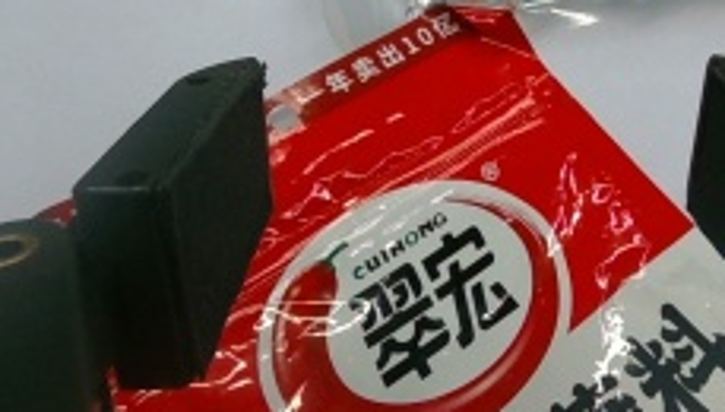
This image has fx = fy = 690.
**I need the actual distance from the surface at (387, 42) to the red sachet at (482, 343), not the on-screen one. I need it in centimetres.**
Approx. 9.3 cm.

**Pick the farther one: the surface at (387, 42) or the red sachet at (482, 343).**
The surface at (387, 42).

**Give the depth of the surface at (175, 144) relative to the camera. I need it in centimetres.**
Approx. 8.3 cm.

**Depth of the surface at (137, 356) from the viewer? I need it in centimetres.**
Approx. 8.3 cm.

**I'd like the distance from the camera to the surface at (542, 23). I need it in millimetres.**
Approx. 225 mm.

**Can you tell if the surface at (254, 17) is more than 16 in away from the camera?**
Nope.

